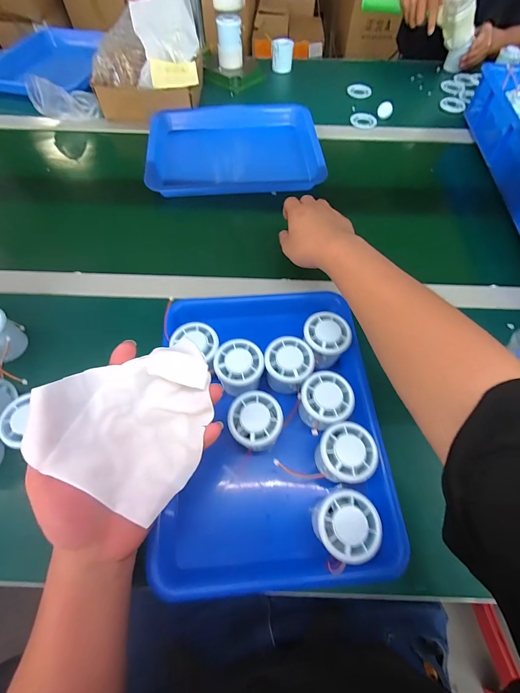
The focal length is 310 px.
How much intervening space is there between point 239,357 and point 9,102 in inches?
37.61

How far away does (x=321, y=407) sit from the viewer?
33.5 centimetres

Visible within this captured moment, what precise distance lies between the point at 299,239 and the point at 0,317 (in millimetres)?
387

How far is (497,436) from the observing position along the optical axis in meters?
0.202

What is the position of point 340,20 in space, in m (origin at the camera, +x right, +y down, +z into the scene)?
(0.524, -2.117, 2.018)

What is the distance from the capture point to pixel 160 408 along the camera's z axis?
27.2 centimetres

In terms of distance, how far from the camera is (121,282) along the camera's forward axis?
0.485 metres

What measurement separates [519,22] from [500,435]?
135.9 cm

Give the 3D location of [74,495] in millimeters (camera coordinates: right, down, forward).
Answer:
(-143, 115, 240)

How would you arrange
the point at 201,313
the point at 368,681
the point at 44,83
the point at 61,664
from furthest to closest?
the point at 44,83, the point at 201,313, the point at 368,681, the point at 61,664

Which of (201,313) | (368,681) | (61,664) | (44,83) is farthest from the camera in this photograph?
(44,83)

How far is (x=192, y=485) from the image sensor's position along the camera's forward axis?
13.86 inches

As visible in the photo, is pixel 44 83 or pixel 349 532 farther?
pixel 44 83

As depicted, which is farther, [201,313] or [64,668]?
[201,313]

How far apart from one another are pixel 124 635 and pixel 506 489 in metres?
0.313

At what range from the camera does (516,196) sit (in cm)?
54.0

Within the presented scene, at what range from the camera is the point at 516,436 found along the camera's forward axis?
197 mm

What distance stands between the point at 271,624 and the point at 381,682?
12.6cm

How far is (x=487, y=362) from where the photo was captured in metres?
0.225

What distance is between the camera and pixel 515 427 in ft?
0.659

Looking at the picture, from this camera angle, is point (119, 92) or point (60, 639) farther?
point (119, 92)

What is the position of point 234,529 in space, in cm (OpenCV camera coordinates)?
(-2.8, 20.2, 34.4)

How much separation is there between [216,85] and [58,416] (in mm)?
857
